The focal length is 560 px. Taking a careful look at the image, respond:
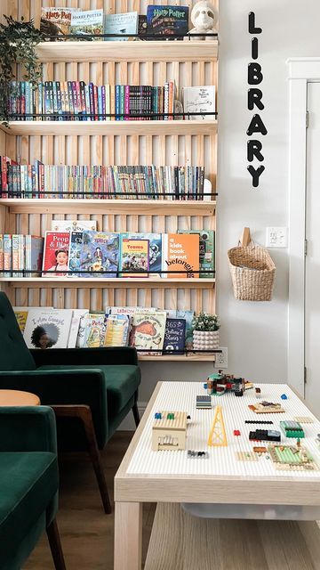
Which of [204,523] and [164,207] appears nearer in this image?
[204,523]

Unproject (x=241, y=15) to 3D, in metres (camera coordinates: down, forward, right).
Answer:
(-1.69, 3.54, 0.51)

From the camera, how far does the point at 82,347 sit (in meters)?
3.31

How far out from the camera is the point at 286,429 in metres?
1.88

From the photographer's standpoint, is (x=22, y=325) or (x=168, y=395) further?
(x=22, y=325)

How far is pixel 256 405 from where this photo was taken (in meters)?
2.27

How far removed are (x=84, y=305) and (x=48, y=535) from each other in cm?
201

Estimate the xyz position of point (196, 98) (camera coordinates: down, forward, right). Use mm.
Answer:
(-1152, 3490, 223)

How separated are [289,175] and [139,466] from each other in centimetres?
244

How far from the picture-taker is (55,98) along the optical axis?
11.3ft

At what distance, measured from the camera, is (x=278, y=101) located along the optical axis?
3.54m

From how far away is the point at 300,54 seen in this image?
138 inches

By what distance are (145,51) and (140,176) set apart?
0.77 meters

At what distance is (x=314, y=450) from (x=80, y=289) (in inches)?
86.6

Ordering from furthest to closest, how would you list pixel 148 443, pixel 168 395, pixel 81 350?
1. pixel 81 350
2. pixel 168 395
3. pixel 148 443

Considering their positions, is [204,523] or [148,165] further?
[148,165]

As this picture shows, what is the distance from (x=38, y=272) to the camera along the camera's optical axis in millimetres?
3465

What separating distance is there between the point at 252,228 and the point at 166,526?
206 centimetres

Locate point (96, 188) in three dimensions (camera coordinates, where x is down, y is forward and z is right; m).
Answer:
(-0.59, 3.44, -0.39)

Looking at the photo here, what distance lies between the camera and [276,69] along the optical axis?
354 cm

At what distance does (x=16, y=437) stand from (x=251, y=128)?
8.18ft

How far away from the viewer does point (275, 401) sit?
2.39m

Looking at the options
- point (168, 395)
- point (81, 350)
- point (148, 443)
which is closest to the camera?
point (148, 443)
